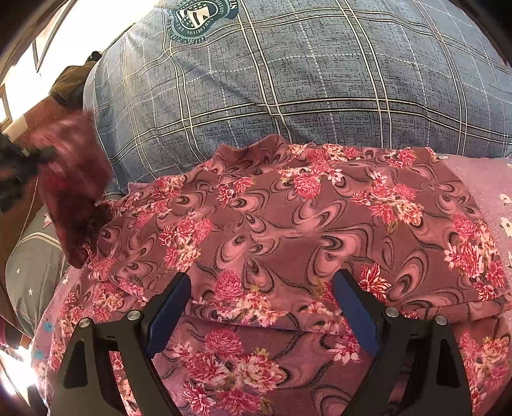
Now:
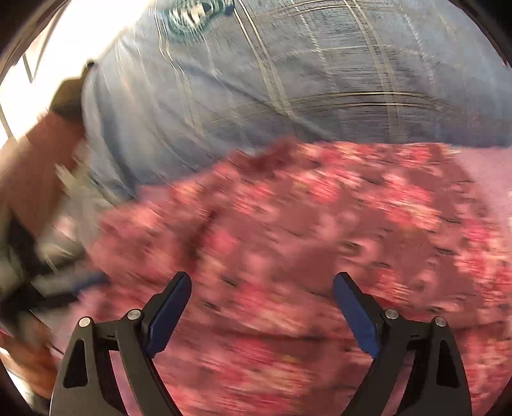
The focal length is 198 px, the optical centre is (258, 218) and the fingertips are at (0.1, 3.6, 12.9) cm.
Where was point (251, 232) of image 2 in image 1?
[232, 222]
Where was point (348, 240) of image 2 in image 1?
[331, 234]
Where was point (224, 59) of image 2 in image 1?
[222, 60]
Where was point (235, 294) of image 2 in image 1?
[213, 285]
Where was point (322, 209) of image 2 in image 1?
[306, 202]
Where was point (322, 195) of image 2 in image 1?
[306, 190]
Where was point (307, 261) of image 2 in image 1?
[286, 254]
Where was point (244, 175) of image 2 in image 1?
[229, 169]
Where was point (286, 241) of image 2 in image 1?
[266, 232]
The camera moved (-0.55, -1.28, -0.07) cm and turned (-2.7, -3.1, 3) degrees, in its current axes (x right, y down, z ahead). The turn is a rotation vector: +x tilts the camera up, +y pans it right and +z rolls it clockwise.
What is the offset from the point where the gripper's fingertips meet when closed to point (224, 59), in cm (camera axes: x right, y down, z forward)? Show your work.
Match in image 1: (222, 60)
Lens distortion: too large to triangulate
Depth by eye ≈ 19.8 cm
Right of the camera ≈ -4.6 cm
Down from the camera ≈ -21.3 cm
Offset = (right, down, depth) − fingertips = (-4.6, -21.3, 19.8) − (0.1, 3.6, 12.9) = (-4.7, -24.9, 6.9) cm
Would closing now pinch that exact spot? no
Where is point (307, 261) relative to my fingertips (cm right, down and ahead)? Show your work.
Match in image 1: (286, 254)
Lens distortion: too large to triangulate
Depth by eye ≈ 12.0 cm
Right of the camera ≈ 3.1 cm
Down from the camera ≈ 2.7 cm
Offset = (right, down, depth) − fingertips = (3.1, 2.7, 12.0) − (0.1, 3.6, 12.9) = (3.0, -0.9, -0.9) cm
Would closing now pinch that exact spot? maybe
